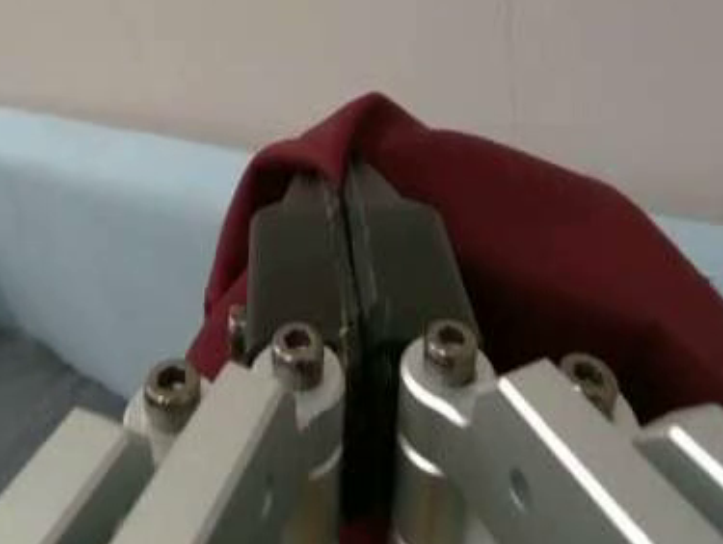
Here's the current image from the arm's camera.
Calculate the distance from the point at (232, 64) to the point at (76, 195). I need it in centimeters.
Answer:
33.8 centimeters
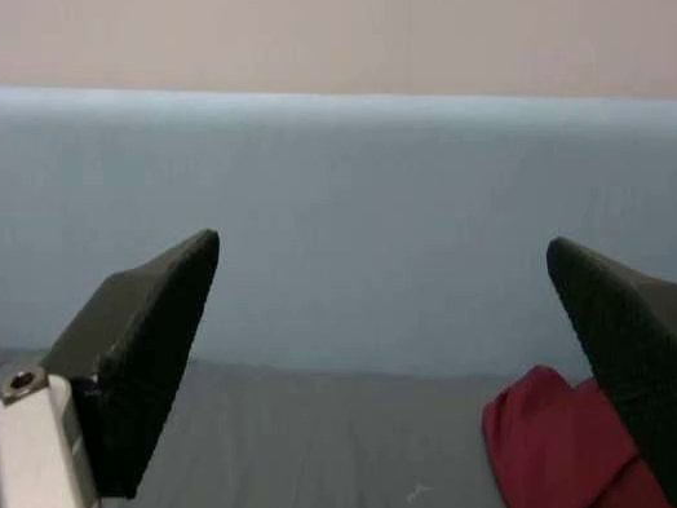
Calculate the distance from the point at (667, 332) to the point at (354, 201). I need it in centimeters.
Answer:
65.6 centimeters
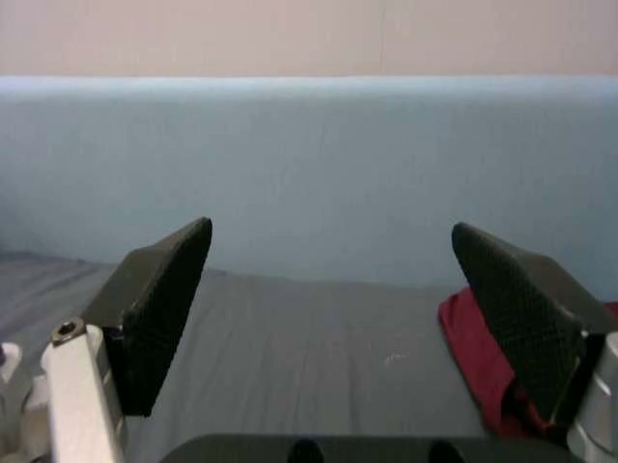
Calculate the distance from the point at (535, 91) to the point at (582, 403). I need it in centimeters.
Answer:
77.9 centimeters
